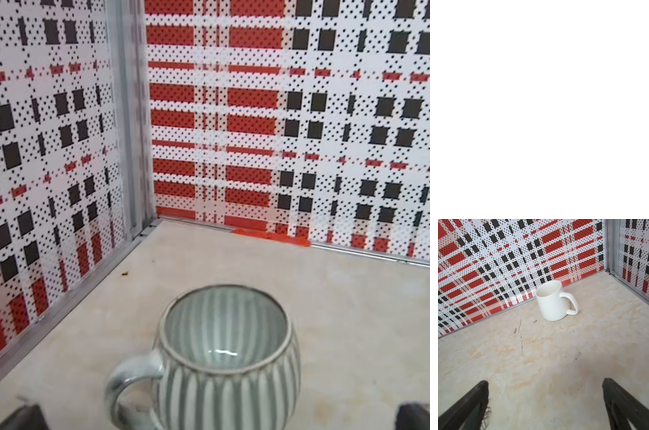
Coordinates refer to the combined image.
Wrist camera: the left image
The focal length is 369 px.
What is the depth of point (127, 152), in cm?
52.0
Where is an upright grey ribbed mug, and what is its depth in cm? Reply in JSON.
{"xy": [228, 375], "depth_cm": 20.3}
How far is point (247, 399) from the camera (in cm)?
20.8
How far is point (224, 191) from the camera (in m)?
0.556
